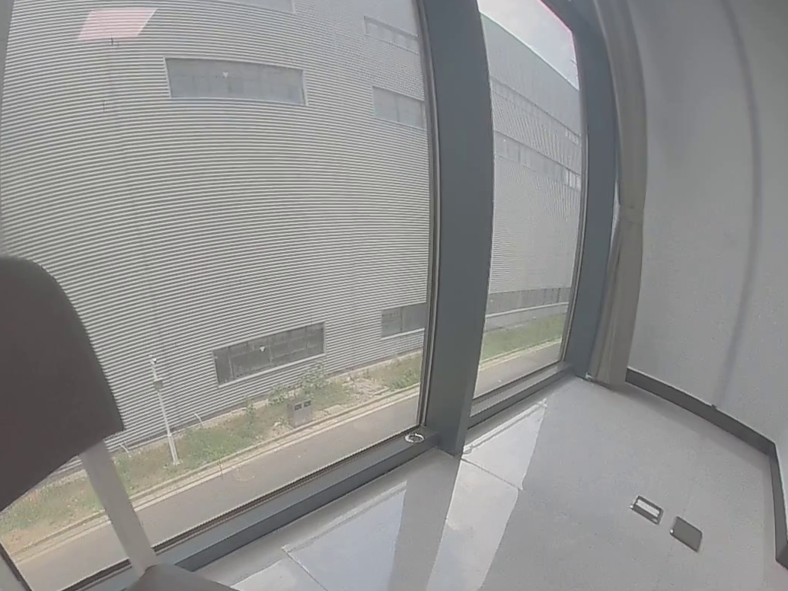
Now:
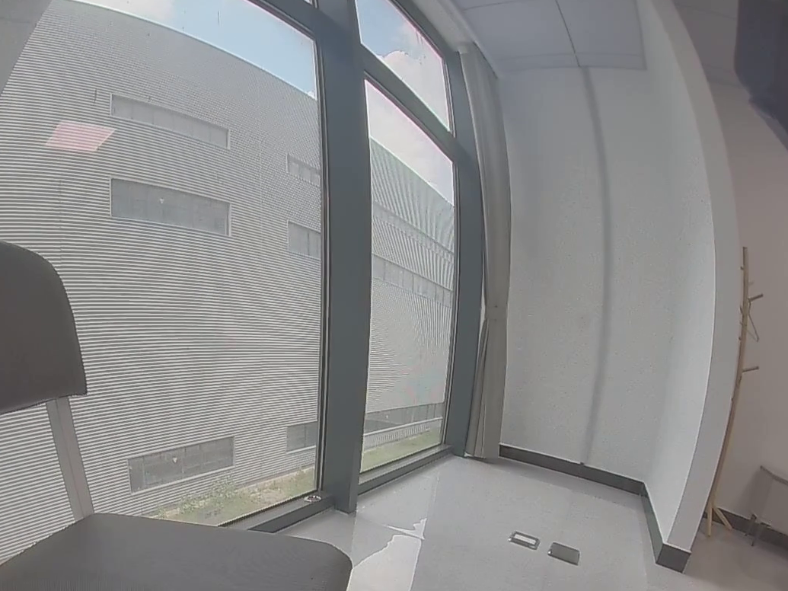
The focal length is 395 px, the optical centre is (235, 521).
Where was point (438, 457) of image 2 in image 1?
[557, 378]
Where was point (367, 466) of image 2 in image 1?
[479, 391]
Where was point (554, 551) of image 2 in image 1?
[677, 529]
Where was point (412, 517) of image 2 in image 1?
[524, 464]
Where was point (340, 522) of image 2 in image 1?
[444, 466]
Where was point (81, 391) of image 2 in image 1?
[120, 425]
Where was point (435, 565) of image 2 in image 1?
[547, 537]
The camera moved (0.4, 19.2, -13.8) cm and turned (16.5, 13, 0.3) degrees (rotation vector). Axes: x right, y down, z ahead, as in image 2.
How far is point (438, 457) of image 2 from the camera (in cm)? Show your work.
In image 1: (557, 378)
Lens distortion: too large to triangulate
Depth by eye ~ 237.1 cm
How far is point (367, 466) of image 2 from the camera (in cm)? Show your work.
In image 1: (479, 391)
Lens distortion: too large to triangulate
Depth by eye ~ 191.0 cm
